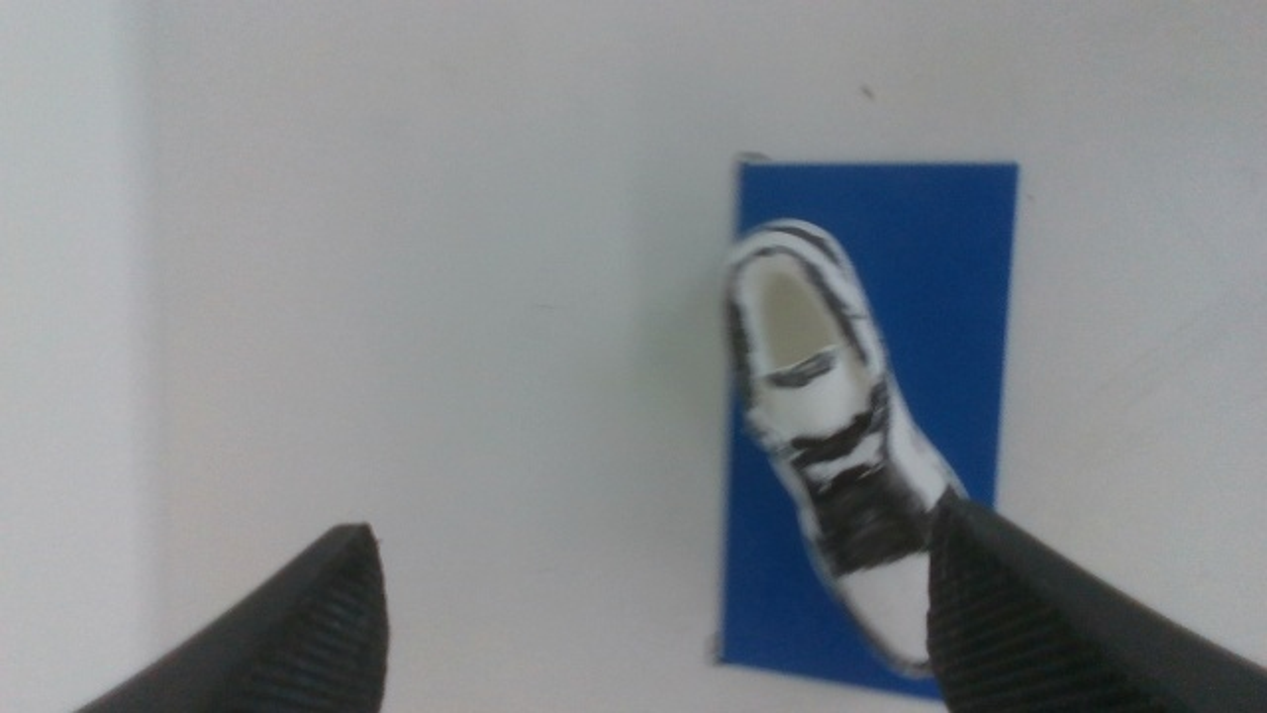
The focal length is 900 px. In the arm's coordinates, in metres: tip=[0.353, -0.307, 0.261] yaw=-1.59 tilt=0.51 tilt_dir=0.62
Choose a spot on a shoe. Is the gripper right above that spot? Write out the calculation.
Shoe: pixel (832, 424)
Where the gripper would land: (825, 466)
Error right in the picture: about 0.003 m
Error up in the picture: about 0.014 m
Picture right, in the arm's axes = (cos(yaw), sin(yaw)) = (cos(-1.59), sin(-1.59)) = (-0.019, -1.000)
Picture up, in the arm's axes = (-sin(yaw), cos(yaw)) = (1.000, -0.019)
Move = error right * picture right + error up * picture up = 0.003 * (-0.019, -1.000) + 0.014 * (1.000, -0.019) = (0.014, -0.003) m
Goal = tip + move = (0.353, -0.307) + (0.014, -0.003) = (0.367, -0.310) m
Distance to move = sqrt(0.014^2 + (-0.003)^2) = 0.014 m
Lined up (within 0.02 m)? 0.014 < 0.02, so yes
